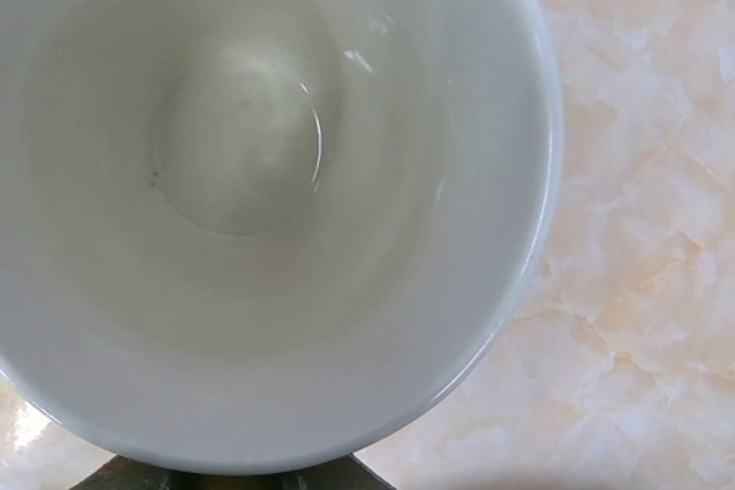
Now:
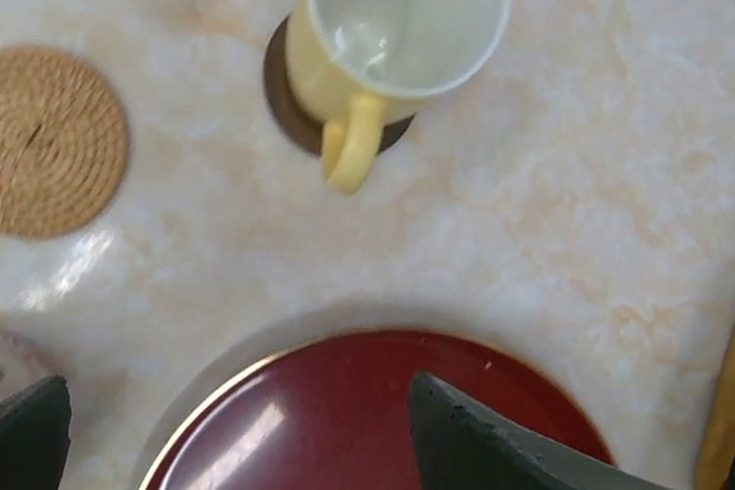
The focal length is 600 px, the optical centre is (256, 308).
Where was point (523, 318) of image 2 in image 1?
[635, 456]
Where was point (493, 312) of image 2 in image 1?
[582, 463]
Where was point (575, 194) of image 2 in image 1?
[692, 243]
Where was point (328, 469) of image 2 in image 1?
out of view
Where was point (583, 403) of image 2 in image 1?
out of view
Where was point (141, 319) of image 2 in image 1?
out of view
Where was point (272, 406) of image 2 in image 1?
out of view
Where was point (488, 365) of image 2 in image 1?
out of view
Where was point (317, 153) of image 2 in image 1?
hidden
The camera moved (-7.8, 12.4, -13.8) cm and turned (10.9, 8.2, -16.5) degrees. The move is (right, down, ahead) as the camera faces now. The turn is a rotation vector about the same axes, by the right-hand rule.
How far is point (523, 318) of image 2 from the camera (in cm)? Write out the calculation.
In image 1: (635, 456)
Lens distortion: small
Without the rotation = (635, 456) rotated by (-10.9, -8.2, 16.5) degrees = (478, 661)
Shift in y = 661 - 318 = 343 px
Pixels from centre = 661 - 308 = 353 px
Depth = (focal length * move down - pixels from centre * move ahead) / shift = (600 * 12.4 - 353 * (-13.8)) / 343 = (7440 - (-4871.4)) / 343 = 12311.4 / 343 = 35.9 cm
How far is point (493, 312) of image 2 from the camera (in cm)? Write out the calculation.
In image 1: (582, 463)
Lens distortion: small
Without the rotation = (582, 463) rotated by (-10.9, -8.2, 16.5) degrees = (427, 656)
Shift in y = 656 - 312 = 344 px
Pixels from centre = 656 - 308 = 348 px
Depth = (focal length * move down - pixels from centre * move ahead) / shift = (600 * 12.4 - 348 * (-13.8)) / 344 = (7440 - (-4802.4)) / 344 = 12242.4 / 344 = 35.6 cm
